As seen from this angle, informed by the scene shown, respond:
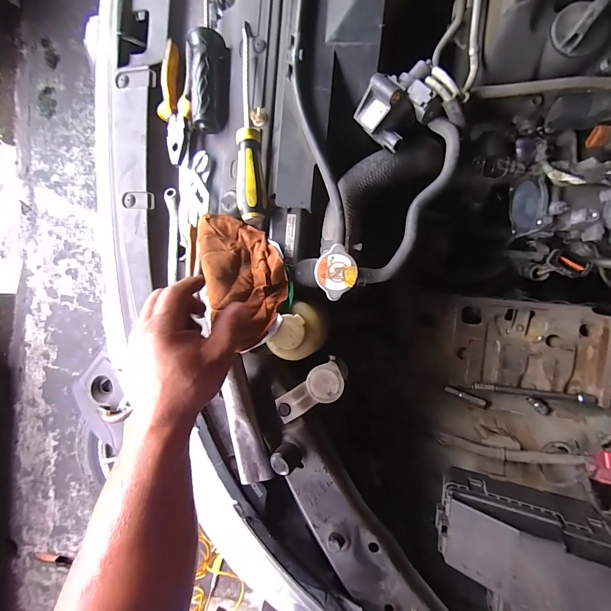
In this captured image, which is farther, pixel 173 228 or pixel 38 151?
pixel 38 151

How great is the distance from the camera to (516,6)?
296 mm

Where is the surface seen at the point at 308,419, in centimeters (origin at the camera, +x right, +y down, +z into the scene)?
(0.4, 13.8, 38.7)

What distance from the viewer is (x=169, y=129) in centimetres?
41.6

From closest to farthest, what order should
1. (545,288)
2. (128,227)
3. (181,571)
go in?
(181,571) < (128,227) < (545,288)

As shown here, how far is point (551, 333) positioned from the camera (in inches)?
19.66

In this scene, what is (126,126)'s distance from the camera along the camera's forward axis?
43.9cm

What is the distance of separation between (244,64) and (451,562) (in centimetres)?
61.8

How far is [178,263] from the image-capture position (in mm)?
431

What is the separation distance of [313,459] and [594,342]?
1.535 feet

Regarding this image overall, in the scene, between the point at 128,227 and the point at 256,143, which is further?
the point at 128,227

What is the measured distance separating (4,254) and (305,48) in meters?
2.317

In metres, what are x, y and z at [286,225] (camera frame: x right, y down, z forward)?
(-0.023, -0.094, 0.375)

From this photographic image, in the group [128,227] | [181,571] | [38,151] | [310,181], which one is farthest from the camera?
[38,151]

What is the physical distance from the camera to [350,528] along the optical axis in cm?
35.8

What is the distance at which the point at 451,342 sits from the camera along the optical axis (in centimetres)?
53.5

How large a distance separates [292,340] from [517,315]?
0.389m

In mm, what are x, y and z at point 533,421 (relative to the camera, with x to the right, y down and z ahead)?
(359, 183, 501)

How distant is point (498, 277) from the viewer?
55.5cm

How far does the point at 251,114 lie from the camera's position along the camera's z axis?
38.7 cm

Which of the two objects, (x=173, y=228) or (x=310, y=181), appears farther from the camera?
(x=173, y=228)

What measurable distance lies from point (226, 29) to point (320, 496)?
23.31 inches

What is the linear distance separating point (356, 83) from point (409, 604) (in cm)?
58.2
